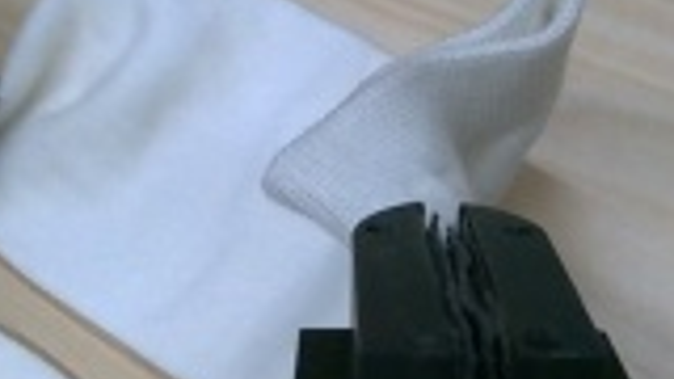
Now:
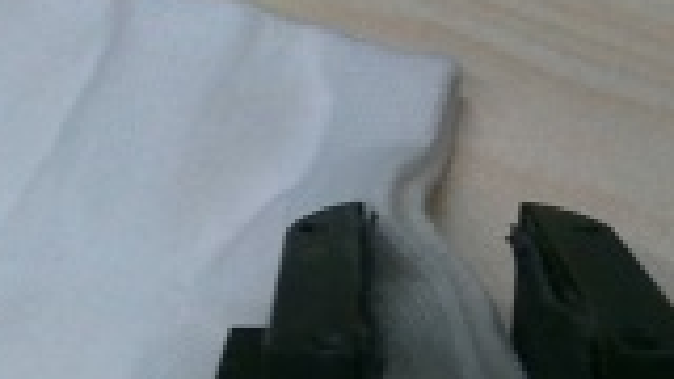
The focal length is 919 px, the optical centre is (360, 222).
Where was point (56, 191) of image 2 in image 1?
hidden
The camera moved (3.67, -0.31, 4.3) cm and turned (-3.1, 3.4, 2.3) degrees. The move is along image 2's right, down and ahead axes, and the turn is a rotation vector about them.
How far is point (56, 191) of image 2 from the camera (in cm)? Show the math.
In image 1: hidden, so can't triangulate
Estimated depth ≈ 12.2 cm
